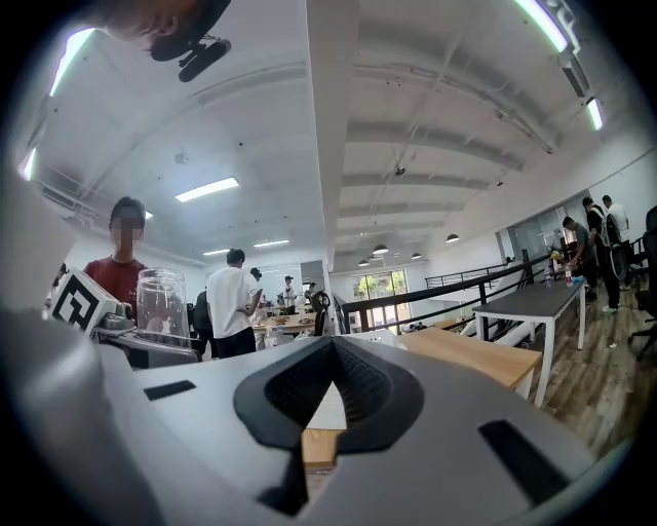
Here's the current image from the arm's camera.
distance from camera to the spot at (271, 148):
2.31m
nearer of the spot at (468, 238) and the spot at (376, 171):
The spot at (376, 171)
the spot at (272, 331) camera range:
0.75m
